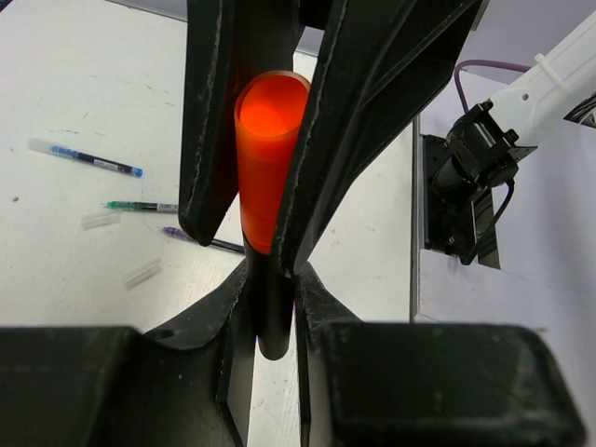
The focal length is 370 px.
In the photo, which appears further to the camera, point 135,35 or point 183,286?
point 135,35

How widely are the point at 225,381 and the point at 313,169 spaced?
0.044 metres

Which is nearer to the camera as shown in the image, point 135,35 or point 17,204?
point 17,204

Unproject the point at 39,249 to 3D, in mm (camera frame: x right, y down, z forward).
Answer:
(-275, 24, 396)

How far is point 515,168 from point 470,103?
0.277 metres

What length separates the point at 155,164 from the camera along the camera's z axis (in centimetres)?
47.2

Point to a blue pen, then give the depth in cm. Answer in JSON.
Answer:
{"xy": [93, 161], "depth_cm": 45.2}

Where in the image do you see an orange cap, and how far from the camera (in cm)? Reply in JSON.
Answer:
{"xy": [268, 158], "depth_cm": 7.7}

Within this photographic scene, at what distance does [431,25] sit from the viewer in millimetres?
79

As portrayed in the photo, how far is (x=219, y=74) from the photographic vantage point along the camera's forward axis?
0.242ft

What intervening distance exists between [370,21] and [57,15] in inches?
27.45

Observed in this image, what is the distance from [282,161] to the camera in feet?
0.255

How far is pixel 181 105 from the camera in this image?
20.71 inches

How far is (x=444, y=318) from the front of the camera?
0.446 metres

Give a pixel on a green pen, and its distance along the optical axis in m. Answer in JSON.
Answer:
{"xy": [139, 206], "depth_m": 0.434}

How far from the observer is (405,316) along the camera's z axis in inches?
17.26

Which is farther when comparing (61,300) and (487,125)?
(487,125)

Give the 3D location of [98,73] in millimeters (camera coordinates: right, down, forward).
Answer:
(-281, -224, 527)

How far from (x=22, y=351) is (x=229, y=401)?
1.89 inches

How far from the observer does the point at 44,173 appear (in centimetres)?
43.7
